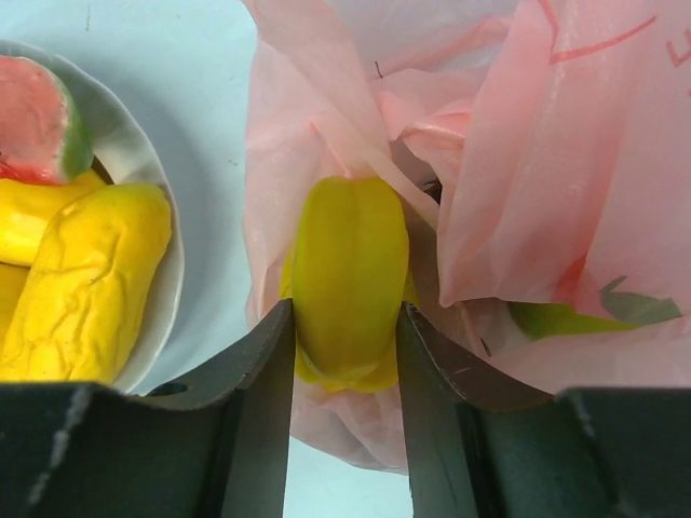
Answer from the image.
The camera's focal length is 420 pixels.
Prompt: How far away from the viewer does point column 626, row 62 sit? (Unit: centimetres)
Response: Roughly 11.2 centimetres.

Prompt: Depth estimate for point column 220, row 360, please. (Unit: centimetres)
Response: 9.2 centimetres or so.

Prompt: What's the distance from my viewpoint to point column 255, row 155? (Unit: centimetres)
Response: About 19.6 centimetres from the camera.

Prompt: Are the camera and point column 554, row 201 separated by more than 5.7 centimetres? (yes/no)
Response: yes

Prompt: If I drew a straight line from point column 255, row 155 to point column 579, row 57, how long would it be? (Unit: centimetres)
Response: Estimated: 13.5 centimetres.

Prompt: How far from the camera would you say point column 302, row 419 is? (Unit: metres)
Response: The camera is 0.183 metres from point column 302, row 419.

